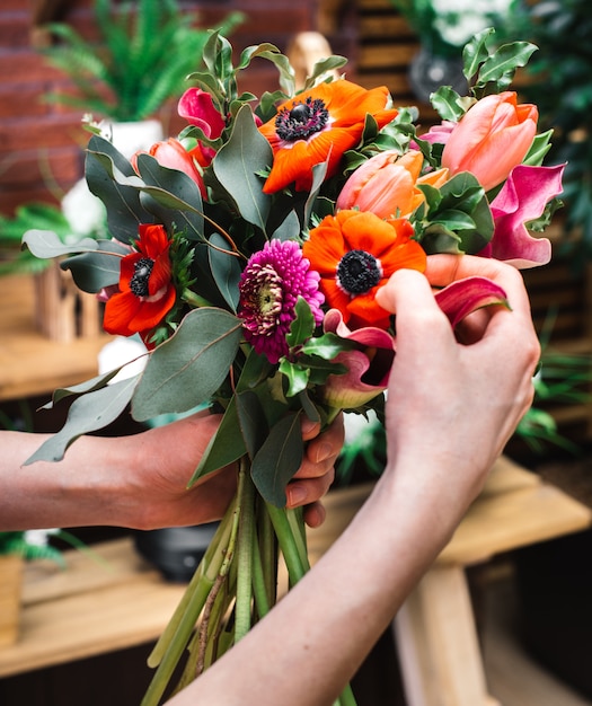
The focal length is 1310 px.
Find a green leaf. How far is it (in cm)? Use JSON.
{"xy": [245, 168], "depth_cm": 74.6}
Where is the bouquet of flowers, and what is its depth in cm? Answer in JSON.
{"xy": [291, 279], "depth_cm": 70.7}
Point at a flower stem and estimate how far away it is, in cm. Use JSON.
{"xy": [244, 552], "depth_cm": 79.3}
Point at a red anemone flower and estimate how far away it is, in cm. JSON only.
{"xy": [320, 130], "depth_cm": 74.6}
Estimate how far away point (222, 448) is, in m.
0.759
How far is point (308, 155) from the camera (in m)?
0.733
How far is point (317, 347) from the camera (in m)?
0.686
